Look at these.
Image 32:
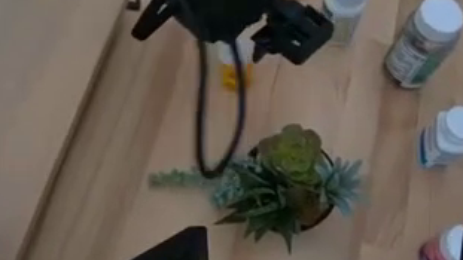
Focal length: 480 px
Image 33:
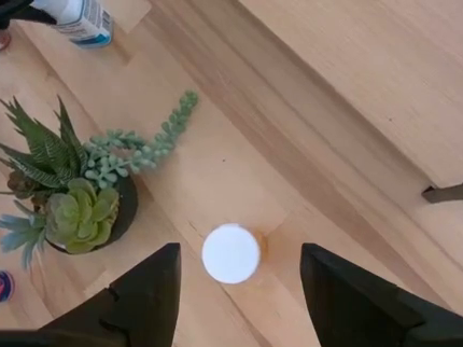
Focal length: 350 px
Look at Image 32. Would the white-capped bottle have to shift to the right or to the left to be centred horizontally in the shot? left
